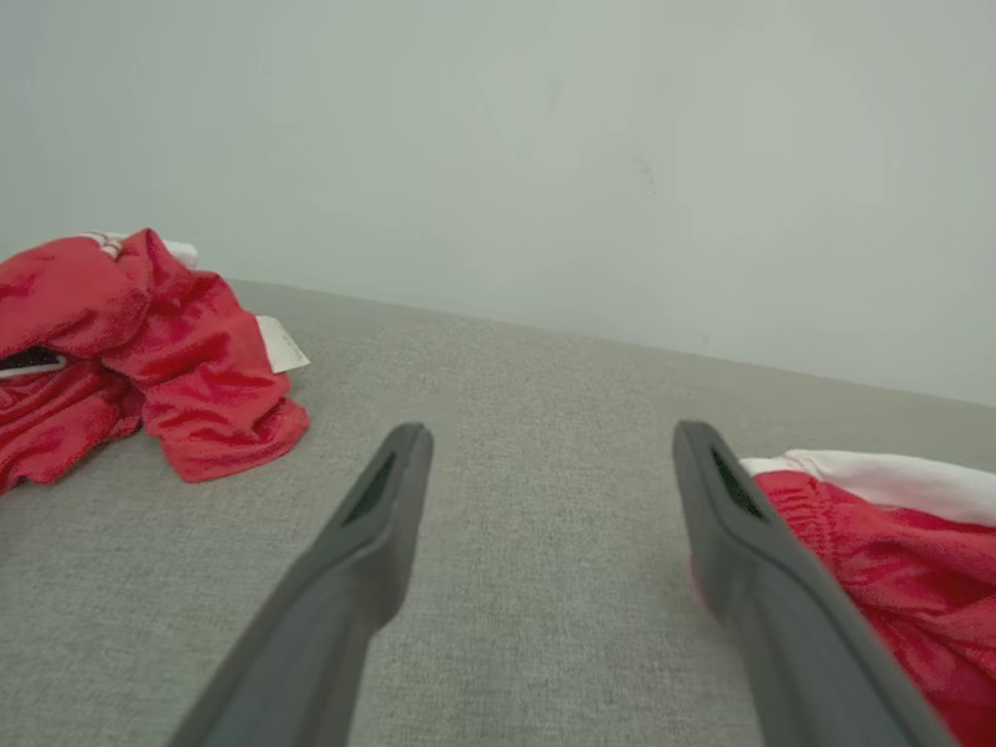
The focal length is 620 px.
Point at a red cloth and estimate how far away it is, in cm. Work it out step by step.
Position in the image: (120, 336)
Edge pixels: (8, 261), (29, 479)
Size in the image = sqrt((29 - 8)^2 + (479 - 261)^2) = 219 px
Physical size ≈ 7.8 cm
Depth = focal length * physical size / size in the image = 620 * 7.8 / 219 = 22.1 cm
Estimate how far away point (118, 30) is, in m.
0.545
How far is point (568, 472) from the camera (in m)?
0.275
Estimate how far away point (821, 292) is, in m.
0.705
